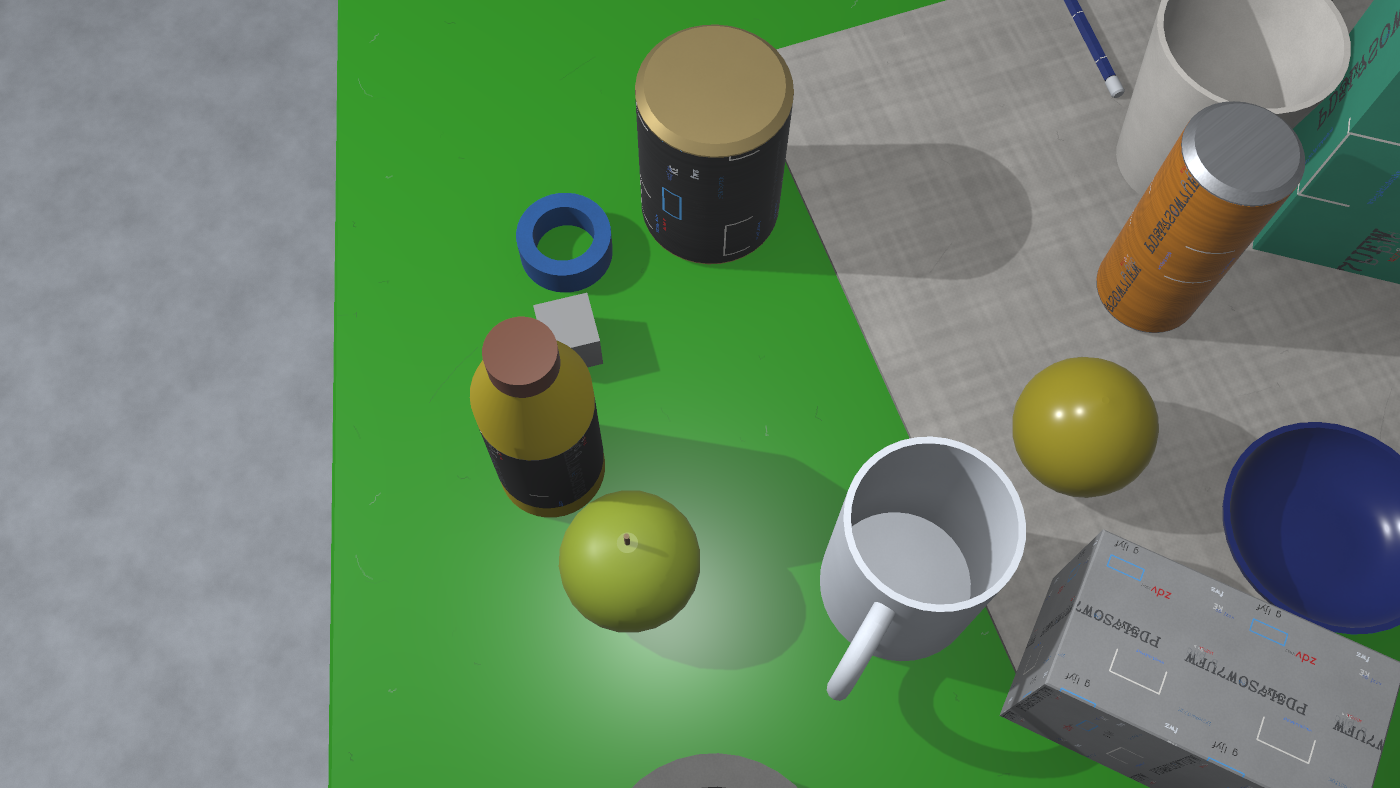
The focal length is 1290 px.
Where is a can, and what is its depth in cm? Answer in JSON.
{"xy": [1199, 214], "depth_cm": 56.5}
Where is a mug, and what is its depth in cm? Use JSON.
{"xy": [919, 549], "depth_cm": 61.8}
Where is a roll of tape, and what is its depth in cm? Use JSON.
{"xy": [557, 216], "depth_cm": 68.3}
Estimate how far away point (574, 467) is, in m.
0.58
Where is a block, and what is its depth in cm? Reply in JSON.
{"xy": [573, 326], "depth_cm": 63.9}
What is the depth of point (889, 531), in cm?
62.1
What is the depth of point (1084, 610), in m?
0.53
